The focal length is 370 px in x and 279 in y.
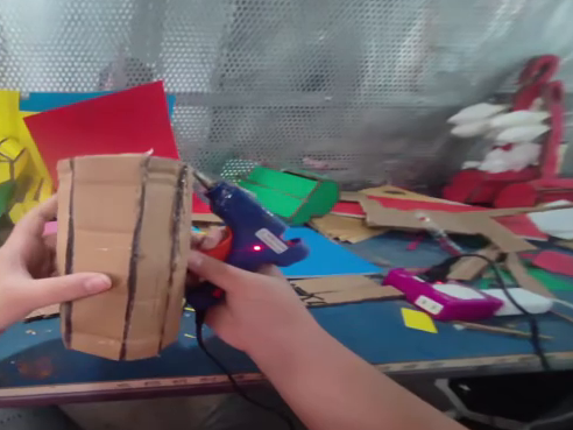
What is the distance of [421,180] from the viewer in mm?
1191

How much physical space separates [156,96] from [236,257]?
1.767 feet

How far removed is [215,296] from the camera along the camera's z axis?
0.302 metres

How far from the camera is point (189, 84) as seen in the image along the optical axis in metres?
2.291

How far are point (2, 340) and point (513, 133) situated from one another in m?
1.032

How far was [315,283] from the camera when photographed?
52.7 centimetres

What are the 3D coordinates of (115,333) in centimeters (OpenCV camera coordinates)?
(-9.9, 10.1, 22.1)

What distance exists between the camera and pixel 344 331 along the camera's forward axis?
1.470 feet

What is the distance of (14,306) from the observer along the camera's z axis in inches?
7.51

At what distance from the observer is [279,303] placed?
295 mm

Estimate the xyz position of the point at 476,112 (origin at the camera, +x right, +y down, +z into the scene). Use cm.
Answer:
(31.3, -23.7, 103.5)

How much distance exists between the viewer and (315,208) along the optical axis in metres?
0.762

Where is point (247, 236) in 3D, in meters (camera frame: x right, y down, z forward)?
(-0.024, 0.019, 0.307)

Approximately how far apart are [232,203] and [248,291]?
0.087m

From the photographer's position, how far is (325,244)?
2.275ft
